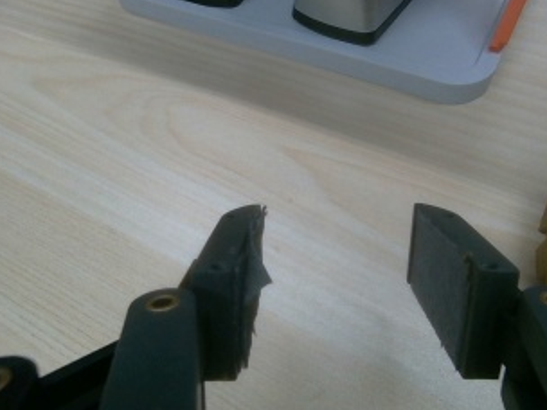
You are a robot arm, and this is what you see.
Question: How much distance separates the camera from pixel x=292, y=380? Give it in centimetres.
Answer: 13.0 centimetres

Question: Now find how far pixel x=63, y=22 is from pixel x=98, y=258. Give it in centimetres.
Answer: 18.0 centimetres

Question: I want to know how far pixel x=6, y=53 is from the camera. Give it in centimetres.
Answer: 25.1 centimetres

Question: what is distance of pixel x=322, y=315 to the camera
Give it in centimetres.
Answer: 14.0 centimetres

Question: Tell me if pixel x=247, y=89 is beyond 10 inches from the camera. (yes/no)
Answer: no

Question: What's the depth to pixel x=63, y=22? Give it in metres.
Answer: 0.262 metres

